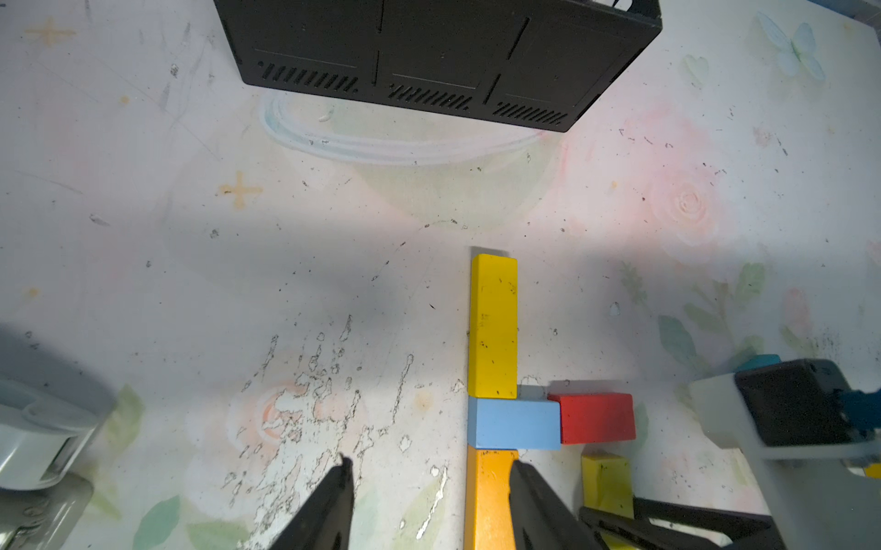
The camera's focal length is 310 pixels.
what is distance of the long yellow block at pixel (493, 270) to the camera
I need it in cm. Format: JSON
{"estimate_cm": 21.3}
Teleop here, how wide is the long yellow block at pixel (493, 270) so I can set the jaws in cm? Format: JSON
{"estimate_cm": 3.2}
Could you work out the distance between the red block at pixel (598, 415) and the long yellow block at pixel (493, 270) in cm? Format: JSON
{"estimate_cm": 11.8}
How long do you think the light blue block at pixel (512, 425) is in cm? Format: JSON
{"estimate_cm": 6.2}
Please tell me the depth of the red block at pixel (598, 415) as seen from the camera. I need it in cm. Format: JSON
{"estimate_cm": 21.3}
